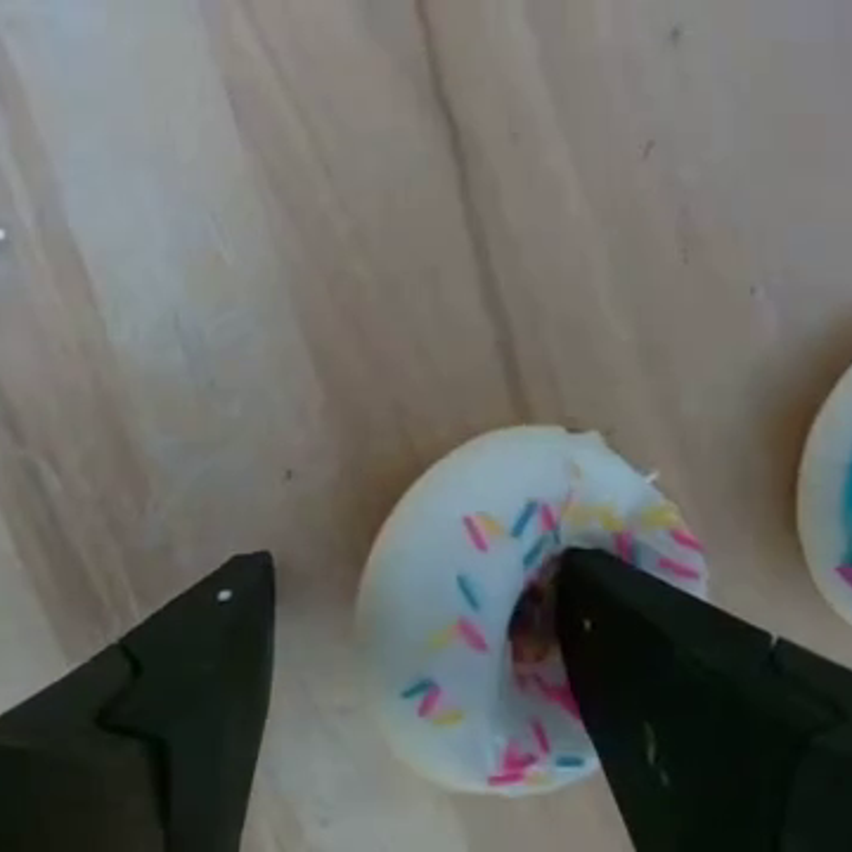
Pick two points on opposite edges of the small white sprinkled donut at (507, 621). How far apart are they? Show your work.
Actual span ≈ 4.8 cm
Opposite edges: (415, 768), (611, 449)
Apparent span = √((611 − 415)² + (768 − 449)²) = 374 px
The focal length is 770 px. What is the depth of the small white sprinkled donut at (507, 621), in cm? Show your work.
Depth = focal length × actual span ÷ apparent span = 770 × 4.8 ÷ 374 = 9.9 cm
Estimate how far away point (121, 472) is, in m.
0.102
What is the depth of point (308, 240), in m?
0.098
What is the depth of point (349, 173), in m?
0.097
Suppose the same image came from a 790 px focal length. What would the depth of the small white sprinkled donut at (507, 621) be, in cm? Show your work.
Depth = focal length × actual span ÷ apparent span = 790 × 4.8 ÷ 374 = 10.1 cm
